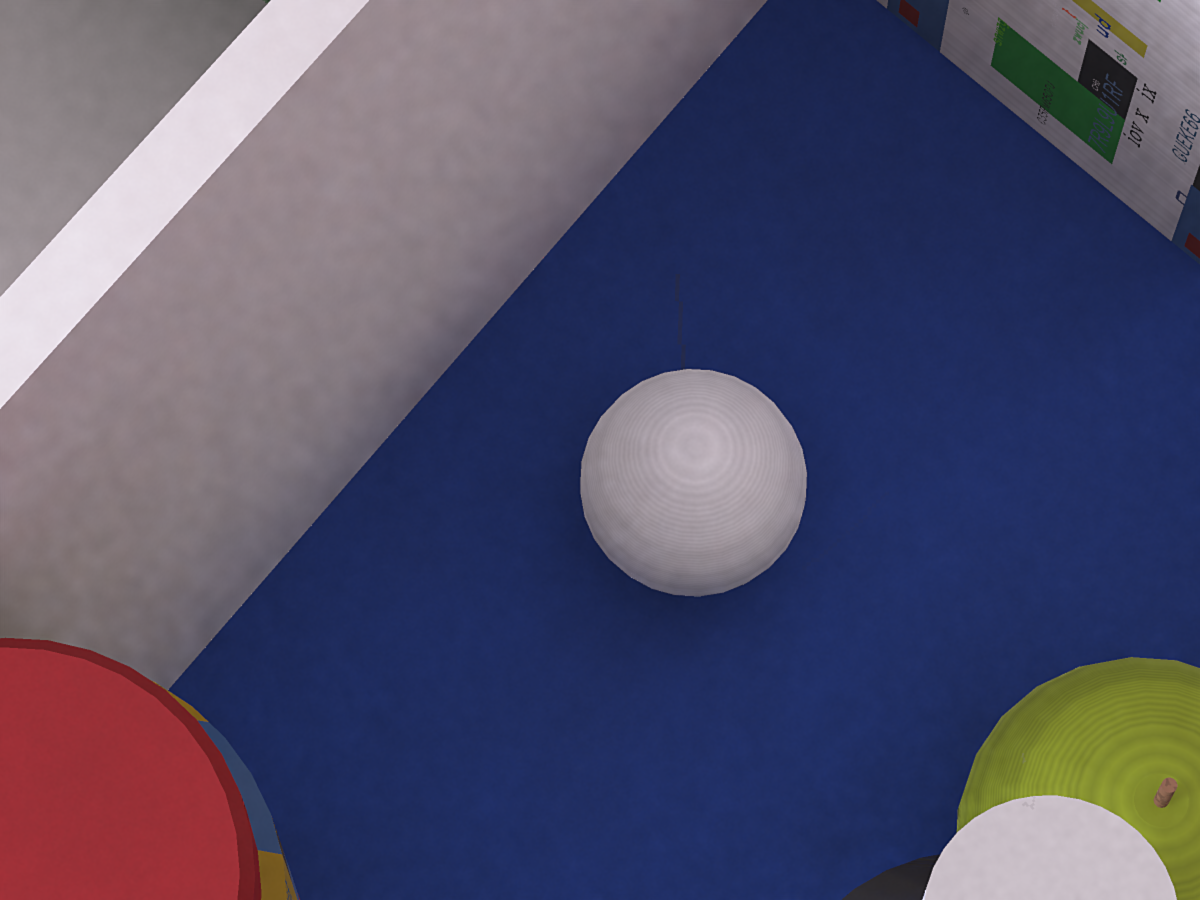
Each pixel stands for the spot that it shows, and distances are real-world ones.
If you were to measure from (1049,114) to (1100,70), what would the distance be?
0.032 meters

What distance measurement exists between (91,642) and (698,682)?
0.116 metres

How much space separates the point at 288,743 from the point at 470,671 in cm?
3.5

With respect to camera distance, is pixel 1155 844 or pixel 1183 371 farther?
pixel 1183 371

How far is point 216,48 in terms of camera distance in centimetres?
76.1

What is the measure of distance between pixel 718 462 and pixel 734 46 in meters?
0.103

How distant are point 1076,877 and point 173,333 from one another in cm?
18.5

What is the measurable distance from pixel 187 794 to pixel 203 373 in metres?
0.079

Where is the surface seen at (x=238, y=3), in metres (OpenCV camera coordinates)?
(-0.068, -0.084, 0.764)

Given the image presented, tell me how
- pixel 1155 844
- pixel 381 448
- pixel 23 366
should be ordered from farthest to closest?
pixel 381 448 > pixel 1155 844 > pixel 23 366

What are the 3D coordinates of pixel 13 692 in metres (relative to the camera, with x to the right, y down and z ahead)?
(-0.083, 0.035, 0.580)

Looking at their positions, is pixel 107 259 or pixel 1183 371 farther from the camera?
pixel 1183 371

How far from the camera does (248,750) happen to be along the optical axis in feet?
2.364

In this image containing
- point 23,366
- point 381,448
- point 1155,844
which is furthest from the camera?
point 381,448

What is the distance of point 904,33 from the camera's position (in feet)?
2.509

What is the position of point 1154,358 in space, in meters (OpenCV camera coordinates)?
(0.101, -0.017, 0.744)

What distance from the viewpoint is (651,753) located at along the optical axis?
72.0cm

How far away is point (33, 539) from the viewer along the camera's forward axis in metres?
0.609

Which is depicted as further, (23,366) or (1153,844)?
(1153,844)

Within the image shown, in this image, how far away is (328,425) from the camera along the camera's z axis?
70.2 centimetres

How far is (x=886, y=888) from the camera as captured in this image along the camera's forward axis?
1.838 ft

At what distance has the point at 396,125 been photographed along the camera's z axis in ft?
2.059

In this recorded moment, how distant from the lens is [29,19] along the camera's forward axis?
76.3cm
